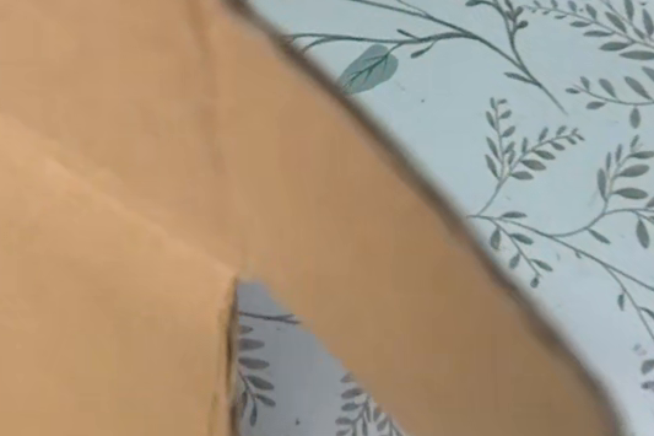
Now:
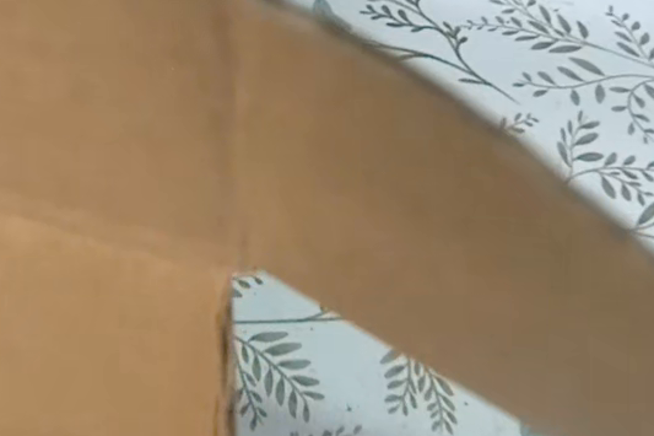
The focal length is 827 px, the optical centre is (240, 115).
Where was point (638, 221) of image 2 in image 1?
out of view
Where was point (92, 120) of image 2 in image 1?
moved
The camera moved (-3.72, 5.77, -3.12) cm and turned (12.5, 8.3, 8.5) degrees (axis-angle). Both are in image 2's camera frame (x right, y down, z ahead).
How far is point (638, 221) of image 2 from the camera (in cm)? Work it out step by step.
In image 1: out of view, so can't triangulate
Depth by eye ≈ 31.8 cm
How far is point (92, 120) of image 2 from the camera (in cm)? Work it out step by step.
In image 1: it moved, so can't triangulate
Depth by eye ≈ 6.2 cm
